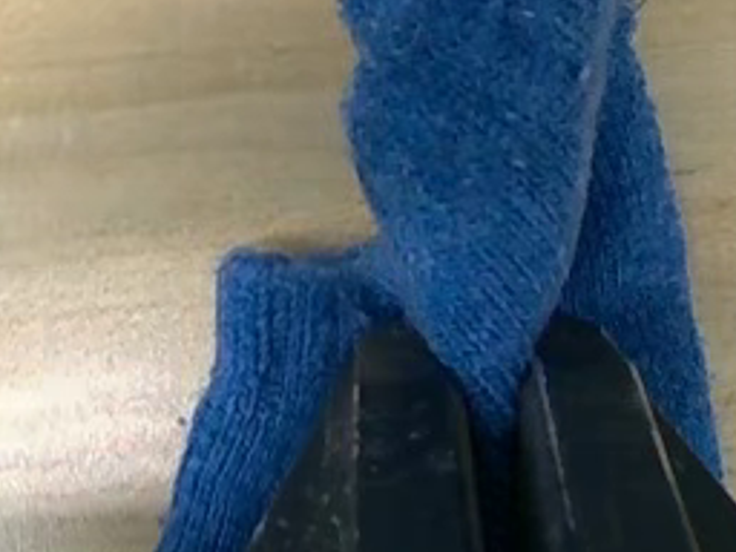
Prompt: distance from camera to the surface at (x=1, y=513) (metres)? Format: JSON
Response: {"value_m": 0.111}

Prompt: How far is the surface at (x=102, y=510) away from the surface at (x=426, y=107) (metres)? Format: JSON
Response: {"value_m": 0.053}

Prompt: Kindly provide the distance between the surface at (x=438, y=107) and the surface at (x=392, y=41). Report lengths in metres. Format: JSON
Response: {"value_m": 0.006}

Prompt: Estimate the camera's range to the surface at (x=438, y=107). Report lengths in metres. Format: JSON
Response: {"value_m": 0.086}

Prompt: As seen in the photo, which lies farther from the camera: the surface at (x=392, y=41) or the surface at (x=18, y=372)? Format: JSON
Response: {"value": "surface at (x=18, y=372)"}

